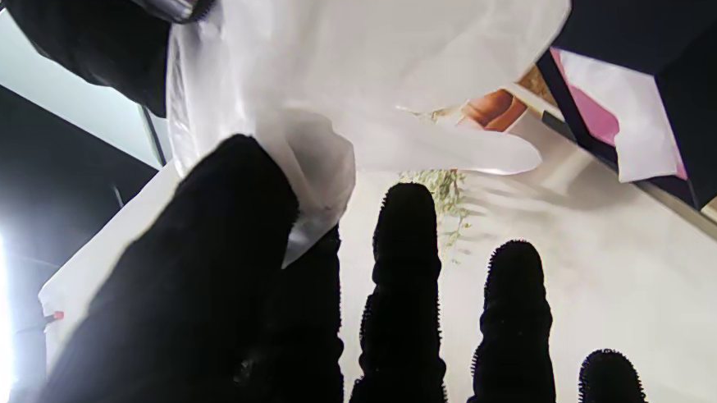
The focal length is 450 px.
Are the camera and the spot at pixel (143, 265) separated by more than 4.3 centimetres? Yes
Estimate the distance from the camera to the spot at pixel (618, 338). Use cm. Leave out the unit. 52.2
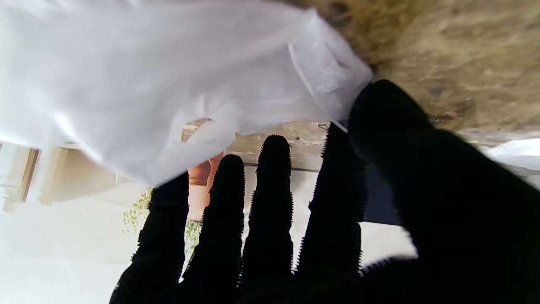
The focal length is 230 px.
Are the camera and the spot at pixel (112, 188) separated by more than 40 centimetres? Yes
Estimate the distance from the camera to the spot at pixel (197, 232). Use cm. Leave out the unit. 57.7
